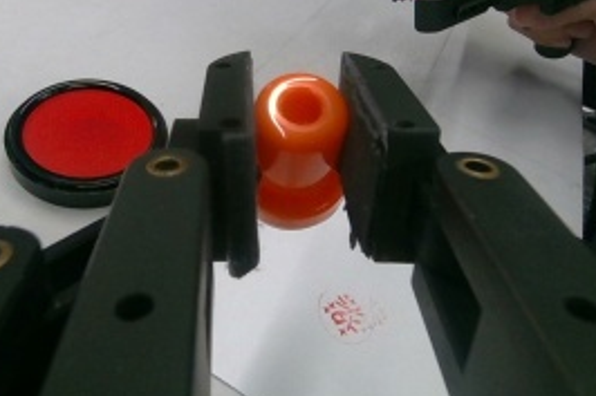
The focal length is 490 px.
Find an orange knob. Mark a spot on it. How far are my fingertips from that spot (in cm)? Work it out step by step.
Where the fingertips would meet: at (283, 120), depth ≈ 10.8 cm
Orange knob: at (299, 101), depth ≈ 10.2 cm
Ahead = object depth - fingertip depth = 10.2 - 10.8 = -0.6 cm
Right of the fingertips ≈ 0.3 cm
Down from the fingertips ≈ -0.4 cm
Total distance = √(ahead² + right² + down²) = √((-0.6)² + 0.3² + (-0.4)²) = 0.8 cm
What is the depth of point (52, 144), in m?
0.207
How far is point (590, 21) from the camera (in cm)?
28.7
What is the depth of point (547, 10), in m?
0.248
